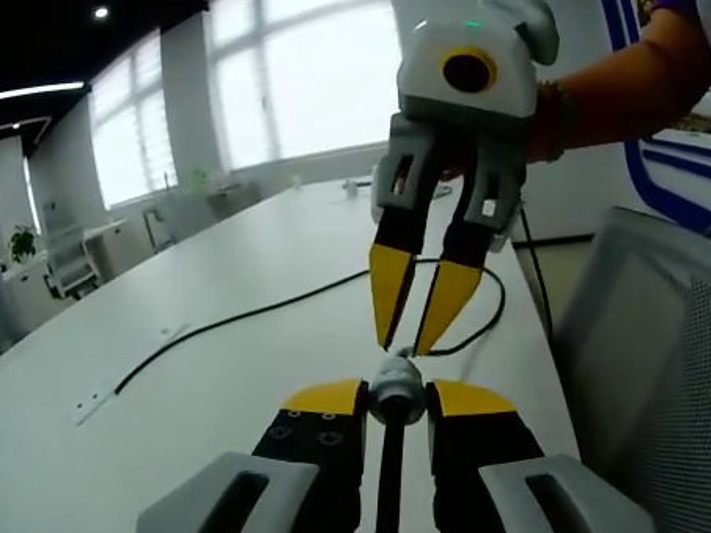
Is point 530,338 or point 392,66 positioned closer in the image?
point 530,338

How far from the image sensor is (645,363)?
189 millimetres

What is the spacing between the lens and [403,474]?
0.782 feet

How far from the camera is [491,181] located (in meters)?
0.17

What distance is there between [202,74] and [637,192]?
4.00 m

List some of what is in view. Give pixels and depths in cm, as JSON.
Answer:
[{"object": "gland", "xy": [394, 392], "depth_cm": 10.5}]

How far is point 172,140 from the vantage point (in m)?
3.15

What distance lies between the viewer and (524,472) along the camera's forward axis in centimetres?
5.4

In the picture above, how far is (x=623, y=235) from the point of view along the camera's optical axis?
0.24 m

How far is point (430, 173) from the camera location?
180 millimetres

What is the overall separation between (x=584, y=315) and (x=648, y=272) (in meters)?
0.09

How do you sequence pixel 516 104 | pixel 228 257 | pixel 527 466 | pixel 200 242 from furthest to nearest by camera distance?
pixel 200 242 > pixel 228 257 > pixel 516 104 > pixel 527 466

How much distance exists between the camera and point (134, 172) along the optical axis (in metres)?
3.56

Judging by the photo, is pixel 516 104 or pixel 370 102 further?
pixel 370 102

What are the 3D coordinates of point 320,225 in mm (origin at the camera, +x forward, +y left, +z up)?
(1071, 116, 131)

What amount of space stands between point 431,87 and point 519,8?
0.229 feet

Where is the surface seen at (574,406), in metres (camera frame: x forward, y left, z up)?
(0.255, -0.209, -0.146)

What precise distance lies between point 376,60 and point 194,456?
2.67 m
